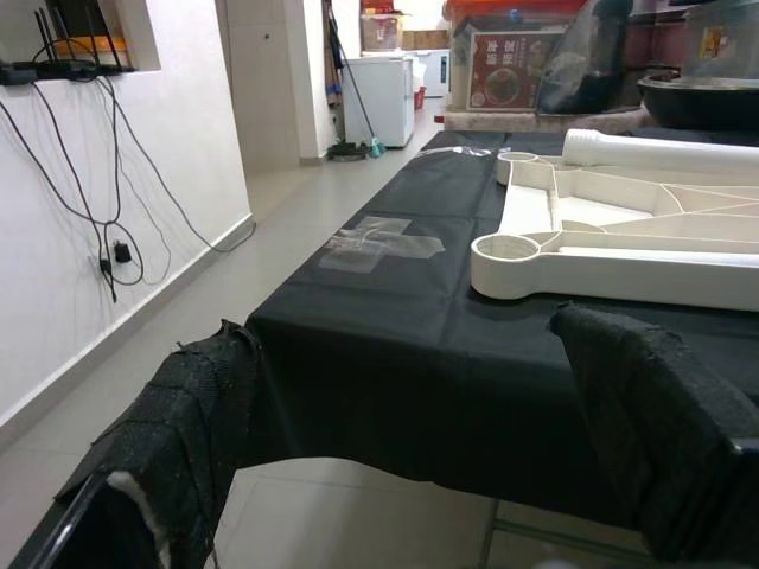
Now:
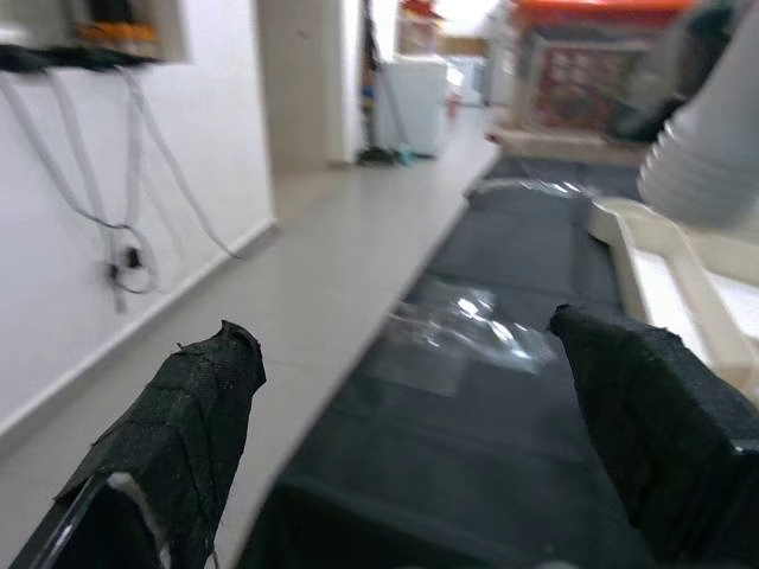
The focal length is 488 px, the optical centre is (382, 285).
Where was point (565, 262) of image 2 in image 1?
[470, 199]
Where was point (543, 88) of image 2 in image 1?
[480, 73]
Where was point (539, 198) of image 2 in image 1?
[462, 158]
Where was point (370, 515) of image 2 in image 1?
[312, 324]
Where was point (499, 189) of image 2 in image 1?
[431, 154]
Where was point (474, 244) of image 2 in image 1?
[403, 192]
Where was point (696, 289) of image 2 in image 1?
[555, 205]
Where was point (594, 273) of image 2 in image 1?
[490, 204]
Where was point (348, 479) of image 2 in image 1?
[299, 311]
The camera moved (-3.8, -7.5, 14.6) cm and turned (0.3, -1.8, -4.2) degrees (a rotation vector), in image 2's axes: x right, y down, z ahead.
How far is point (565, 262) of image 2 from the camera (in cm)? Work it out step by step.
Same point in image 1: (470, 199)
Lens distortion: small
Corrected for the turn = (470, 199) rotated by (-0.3, 1.8, 4.2) degrees = (492, 208)
Shift in x = 492 - 565 = -73 px
Pixels from centre = 492 - 382 = 110 px
Depth = (focal length * move right - pixels from centre * move ahead) / shift = (488 * (-3.8) - 110 * 14.6) / (-73) = (-1854.4 - 1606) / (-73) = -3460.4 / (-73) = 47.4 cm
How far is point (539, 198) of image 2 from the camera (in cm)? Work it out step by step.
Same point in image 1: (462, 158)
Lens distortion: small
Corrected for the turn = (462, 158) rotated by (-0.3, 1.8, 4.2) degrees = (487, 167)
Shift in x = 487 - 539 = -52 px
Pixels from centre = 487 - 382 = 105 px
Depth = (focal length * move right - pixels from centre * move ahead) / shift = (488 * (-3.8) - 105 * 14.6) / (-52) = (-1854.4 - 1533) / (-52) = -3387.4 / (-52) = 65.1 cm
